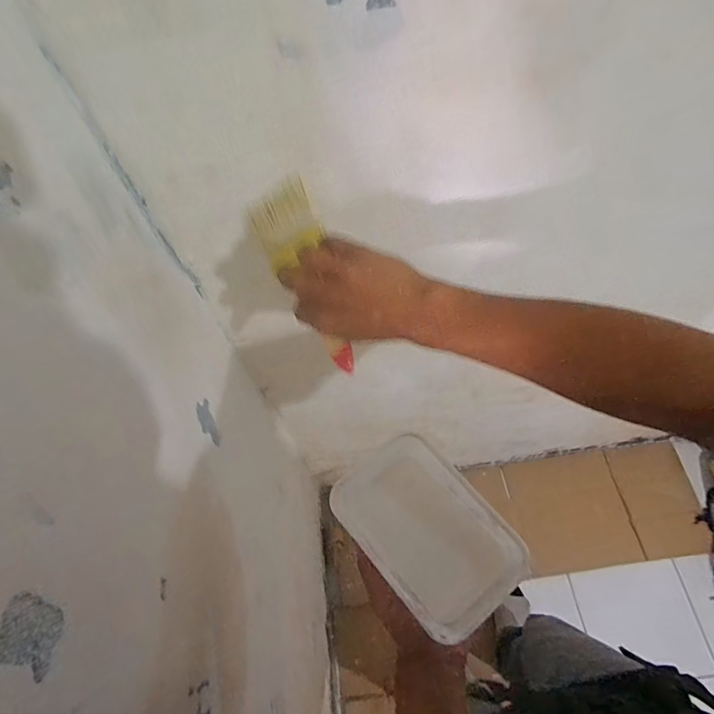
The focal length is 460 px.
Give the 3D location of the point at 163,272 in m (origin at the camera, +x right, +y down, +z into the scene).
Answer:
(-0.195, -0.085, 0.464)

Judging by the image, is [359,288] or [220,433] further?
[220,433]

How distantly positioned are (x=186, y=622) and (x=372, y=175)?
0.443m

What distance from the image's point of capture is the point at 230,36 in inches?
12.75

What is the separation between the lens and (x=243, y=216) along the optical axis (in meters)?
0.460

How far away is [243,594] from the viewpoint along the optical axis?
575mm

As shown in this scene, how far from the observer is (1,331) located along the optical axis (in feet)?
0.798

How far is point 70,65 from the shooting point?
1.065 ft

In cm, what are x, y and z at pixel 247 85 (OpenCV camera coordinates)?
(-8.4, -20.9, 35.4)

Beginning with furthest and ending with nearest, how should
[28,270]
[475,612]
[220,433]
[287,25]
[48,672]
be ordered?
[220,433] > [475,612] > [287,25] > [28,270] > [48,672]

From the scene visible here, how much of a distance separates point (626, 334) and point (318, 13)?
31.2cm

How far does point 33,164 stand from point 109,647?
31.2 centimetres

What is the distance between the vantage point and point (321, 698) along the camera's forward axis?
984mm

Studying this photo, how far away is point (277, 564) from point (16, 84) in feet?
2.334

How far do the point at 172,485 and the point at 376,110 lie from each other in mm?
376

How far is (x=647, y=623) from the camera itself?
122.2 centimetres

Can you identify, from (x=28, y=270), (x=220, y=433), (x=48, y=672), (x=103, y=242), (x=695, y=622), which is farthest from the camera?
(x=695, y=622)

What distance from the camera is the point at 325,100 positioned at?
1.217 ft

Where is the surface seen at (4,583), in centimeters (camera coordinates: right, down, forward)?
(-17.1, 10.9, 22.3)

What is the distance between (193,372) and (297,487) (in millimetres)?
630

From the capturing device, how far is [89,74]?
13.00 inches

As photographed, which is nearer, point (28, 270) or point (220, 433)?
point (28, 270)

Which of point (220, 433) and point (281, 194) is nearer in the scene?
point (281, 194)
